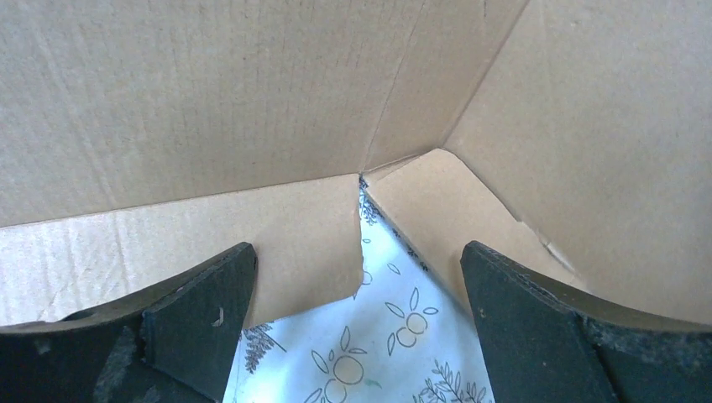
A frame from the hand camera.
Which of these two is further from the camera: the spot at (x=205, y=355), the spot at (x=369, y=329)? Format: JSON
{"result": "spot at (x=369, y=329)"}

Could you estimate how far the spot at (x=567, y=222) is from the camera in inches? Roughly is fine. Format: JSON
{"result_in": 7}

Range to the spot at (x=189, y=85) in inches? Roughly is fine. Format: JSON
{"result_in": 4}

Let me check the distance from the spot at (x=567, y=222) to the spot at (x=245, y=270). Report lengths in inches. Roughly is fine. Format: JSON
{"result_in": 6}

